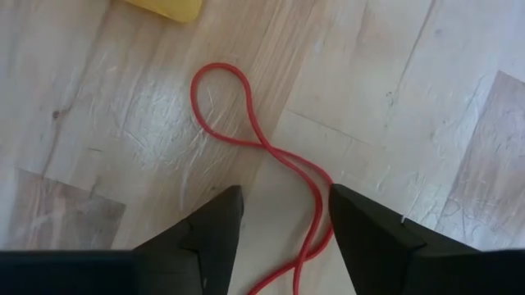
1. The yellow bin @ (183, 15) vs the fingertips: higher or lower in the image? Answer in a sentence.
In the image, the yellow bin @ (183, 15) appears higher than the fingertips.
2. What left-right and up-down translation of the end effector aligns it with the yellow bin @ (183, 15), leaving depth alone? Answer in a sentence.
The horizontal and vertical correction to target the yellow bin @ (183, 15) is 39 mm to the left and 68 mm up.
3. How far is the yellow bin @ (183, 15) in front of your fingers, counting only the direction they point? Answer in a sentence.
The remaining forward travel before the fingers are even with the yellow bin @ (183, 15) is 7 mm.
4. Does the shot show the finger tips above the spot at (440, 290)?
Yes.
